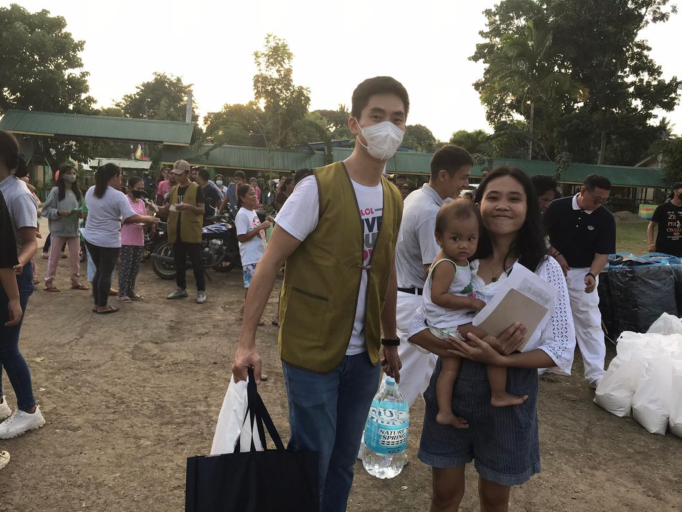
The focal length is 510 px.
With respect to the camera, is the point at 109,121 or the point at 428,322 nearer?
the point at 428,322

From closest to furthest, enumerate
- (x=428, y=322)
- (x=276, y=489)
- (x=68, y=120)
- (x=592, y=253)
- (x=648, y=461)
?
1. (x=276, y=489)
2. (x=428, y=322)
3. (x=648, y=461)
4. (x=592, y=253)
5. (x=68, y=120)

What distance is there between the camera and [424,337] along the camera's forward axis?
2.07 meters

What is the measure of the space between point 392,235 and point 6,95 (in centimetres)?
3397

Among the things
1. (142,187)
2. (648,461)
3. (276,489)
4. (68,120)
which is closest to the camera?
(276,489)

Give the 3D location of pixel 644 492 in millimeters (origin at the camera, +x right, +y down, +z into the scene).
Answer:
(1832, 1427, 3104)

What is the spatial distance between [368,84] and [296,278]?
32.5 inches

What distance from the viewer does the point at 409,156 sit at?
30375 millimetres

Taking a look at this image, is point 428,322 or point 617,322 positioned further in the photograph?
point 617,322

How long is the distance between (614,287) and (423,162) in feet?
80.8

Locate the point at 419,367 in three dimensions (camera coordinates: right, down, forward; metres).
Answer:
(0.50, 0.71, 3.26)

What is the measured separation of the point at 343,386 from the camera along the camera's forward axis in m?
2.03

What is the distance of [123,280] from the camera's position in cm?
670

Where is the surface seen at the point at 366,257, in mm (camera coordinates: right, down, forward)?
(98, 6, 1971)

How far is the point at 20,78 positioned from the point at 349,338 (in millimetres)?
33273

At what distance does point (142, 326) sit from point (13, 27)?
29.3 meters

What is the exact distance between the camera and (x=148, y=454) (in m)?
3.15

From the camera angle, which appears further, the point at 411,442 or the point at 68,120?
the point at 68,120

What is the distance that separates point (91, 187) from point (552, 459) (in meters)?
5.70

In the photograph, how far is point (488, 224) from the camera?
6.62 ft

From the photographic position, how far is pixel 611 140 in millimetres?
31375

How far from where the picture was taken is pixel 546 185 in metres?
4.39

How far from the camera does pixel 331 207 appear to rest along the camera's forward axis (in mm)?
1865
